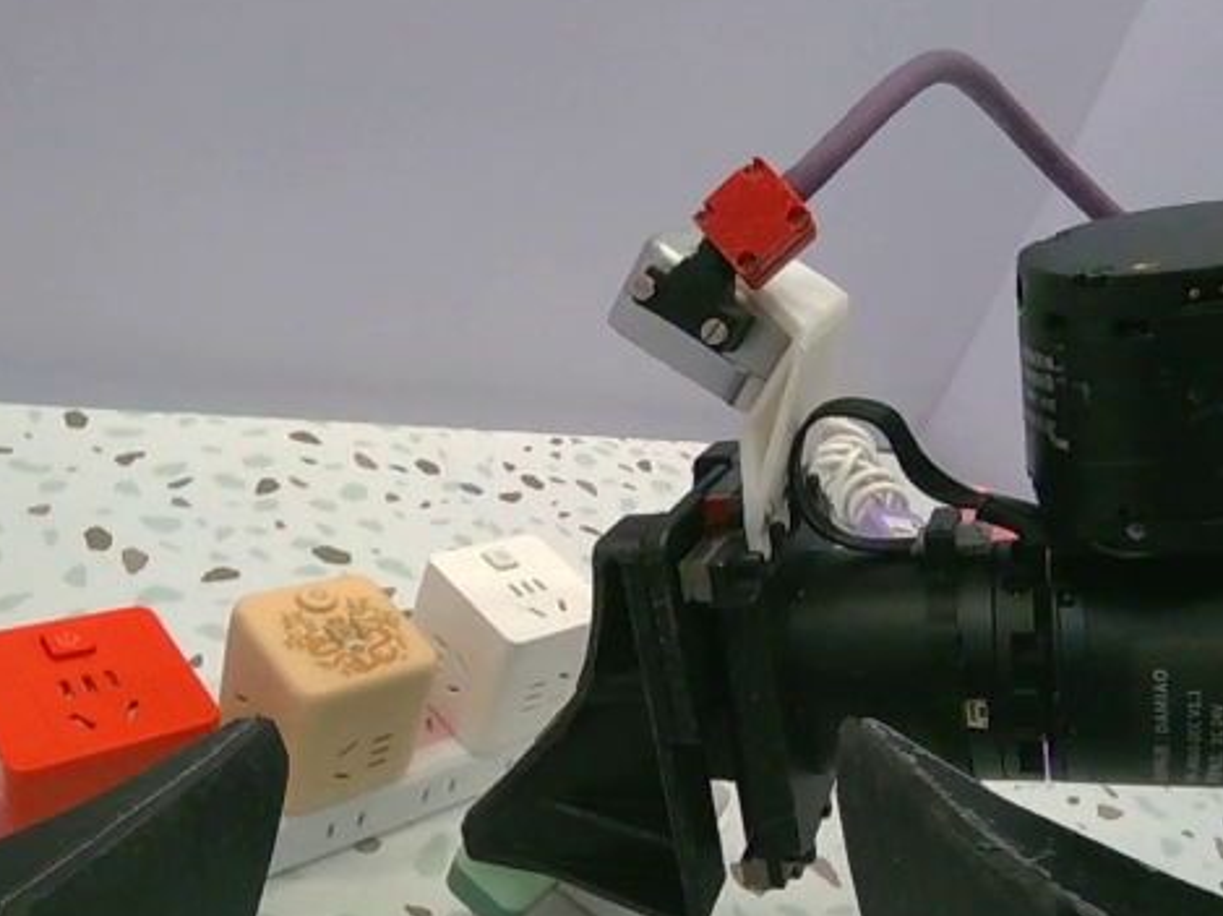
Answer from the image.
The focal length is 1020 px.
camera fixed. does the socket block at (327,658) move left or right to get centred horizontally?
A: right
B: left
A: right
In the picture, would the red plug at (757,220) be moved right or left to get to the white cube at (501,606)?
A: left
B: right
A: left
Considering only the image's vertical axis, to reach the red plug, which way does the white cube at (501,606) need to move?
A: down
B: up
B: up
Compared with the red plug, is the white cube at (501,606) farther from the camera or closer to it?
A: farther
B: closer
A: farther
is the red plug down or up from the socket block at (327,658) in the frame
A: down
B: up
B: up
